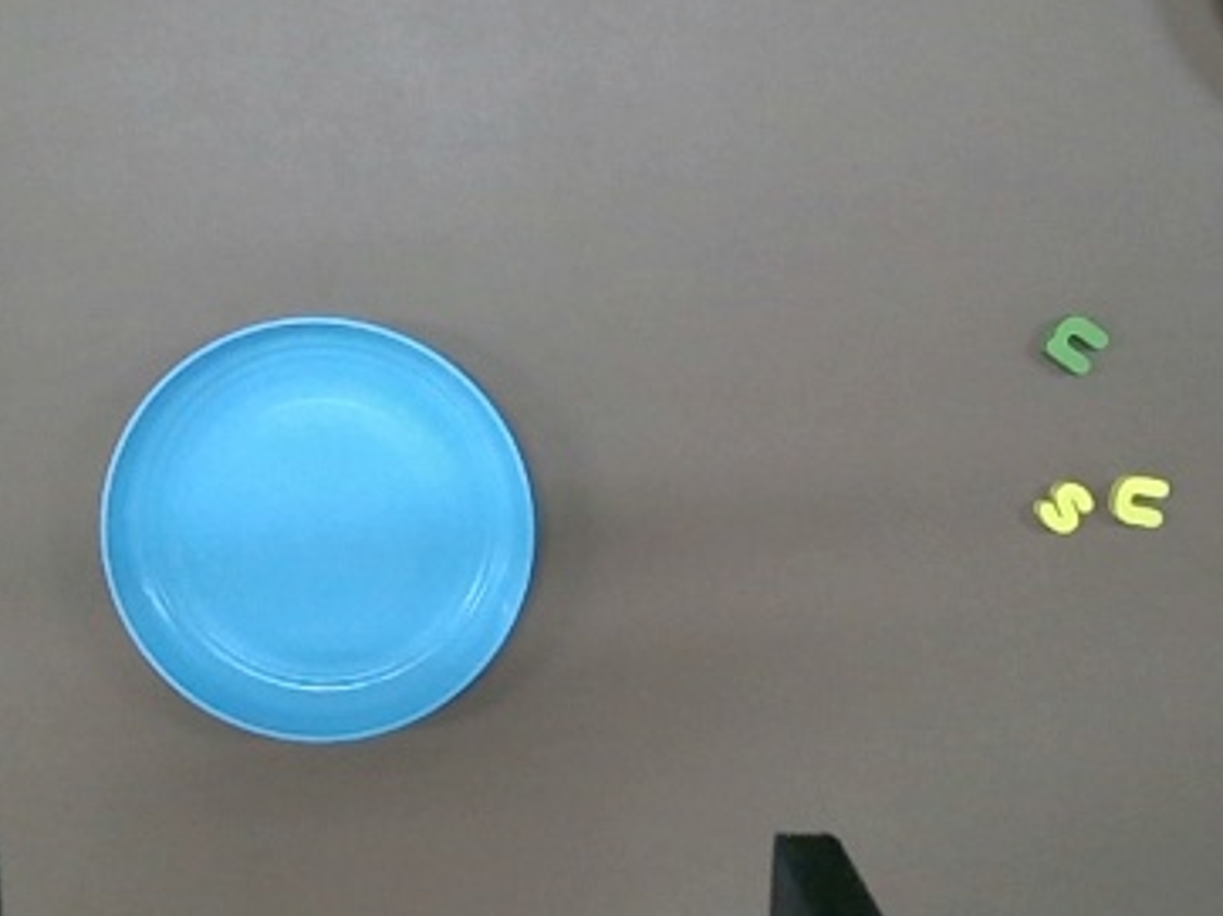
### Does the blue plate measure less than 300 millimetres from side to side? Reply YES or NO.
YES.

